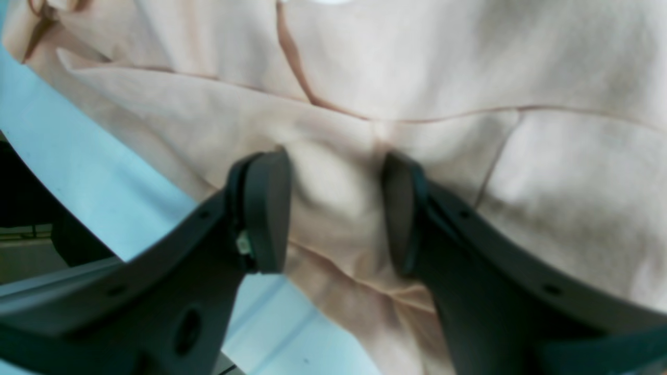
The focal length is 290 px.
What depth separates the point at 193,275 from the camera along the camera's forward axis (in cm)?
6.9

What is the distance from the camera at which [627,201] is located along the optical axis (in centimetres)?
8.6

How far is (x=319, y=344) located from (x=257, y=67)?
141 millimetres

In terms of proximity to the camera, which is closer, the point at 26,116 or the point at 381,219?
the point at 381,219

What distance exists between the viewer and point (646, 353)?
3.9 centimetres

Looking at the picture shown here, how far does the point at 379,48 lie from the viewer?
107 mm

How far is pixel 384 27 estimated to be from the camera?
106 millimetres

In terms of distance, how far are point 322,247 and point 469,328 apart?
0.07m

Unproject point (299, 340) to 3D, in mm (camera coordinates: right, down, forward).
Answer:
(-19, 83, 156)

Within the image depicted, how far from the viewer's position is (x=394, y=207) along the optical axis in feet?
0.34

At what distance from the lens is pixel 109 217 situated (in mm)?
212

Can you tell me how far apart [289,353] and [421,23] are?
17.1 centimetres

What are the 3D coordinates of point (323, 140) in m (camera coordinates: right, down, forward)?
(-0.004, -0.020, 0.119)

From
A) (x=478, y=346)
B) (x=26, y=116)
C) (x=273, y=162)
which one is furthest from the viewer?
(x=26, y=116)

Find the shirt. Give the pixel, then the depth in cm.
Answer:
(416, 77), 10.6 cm

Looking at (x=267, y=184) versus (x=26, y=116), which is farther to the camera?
(x=26, y=116)

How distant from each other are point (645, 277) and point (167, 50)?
207 mm

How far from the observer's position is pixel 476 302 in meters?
0.07
